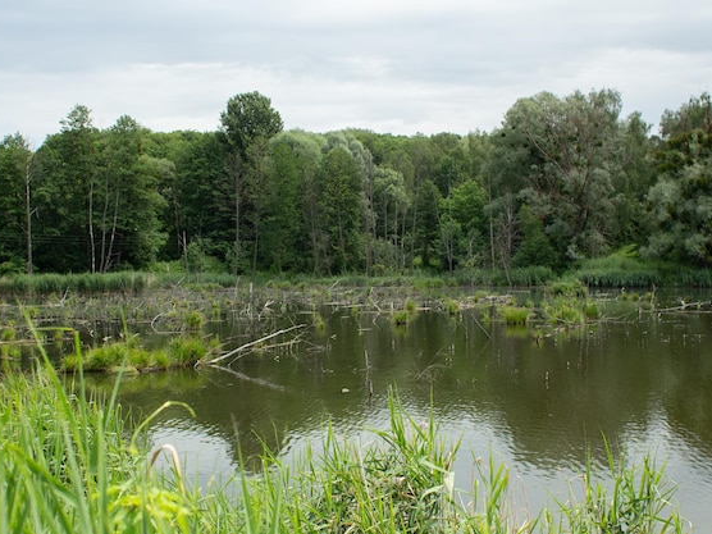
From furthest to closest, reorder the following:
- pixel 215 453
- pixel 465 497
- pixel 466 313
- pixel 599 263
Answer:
pixel 599 263, pixel 466 313, pixel 215 453, pixel 465 497

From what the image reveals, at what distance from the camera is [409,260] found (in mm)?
47420

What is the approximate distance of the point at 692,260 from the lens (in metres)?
32.7

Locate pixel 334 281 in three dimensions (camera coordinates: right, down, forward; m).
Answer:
(-1.20, 0.80, 39.05)

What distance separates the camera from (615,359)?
14.3 m

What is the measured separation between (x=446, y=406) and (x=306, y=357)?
5297 mm

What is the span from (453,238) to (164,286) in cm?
1927

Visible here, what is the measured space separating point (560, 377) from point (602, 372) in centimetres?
92

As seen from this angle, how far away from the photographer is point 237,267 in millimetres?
44396

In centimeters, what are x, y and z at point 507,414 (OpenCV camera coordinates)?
(226, 219, 1032)

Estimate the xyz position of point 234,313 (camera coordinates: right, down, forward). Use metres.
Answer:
(-4.36, 1.66, 24.77)

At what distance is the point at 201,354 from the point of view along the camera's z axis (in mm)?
14528

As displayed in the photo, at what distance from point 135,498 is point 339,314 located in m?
23.5

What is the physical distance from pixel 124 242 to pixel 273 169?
33.9 feet

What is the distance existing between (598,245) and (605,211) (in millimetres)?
2127

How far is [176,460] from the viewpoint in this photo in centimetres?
184

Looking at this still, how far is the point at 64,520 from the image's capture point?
5.03ft

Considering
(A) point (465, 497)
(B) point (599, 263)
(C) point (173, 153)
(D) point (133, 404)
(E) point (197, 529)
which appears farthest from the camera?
(C) point (173, 153)

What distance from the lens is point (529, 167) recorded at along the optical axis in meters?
41.4

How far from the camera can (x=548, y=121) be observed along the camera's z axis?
40.1 meters

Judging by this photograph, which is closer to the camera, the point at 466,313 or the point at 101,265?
the point at 466,313

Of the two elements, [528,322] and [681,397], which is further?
[528,322]

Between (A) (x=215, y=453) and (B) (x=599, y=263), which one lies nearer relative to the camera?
(A) (x=215, y=453)
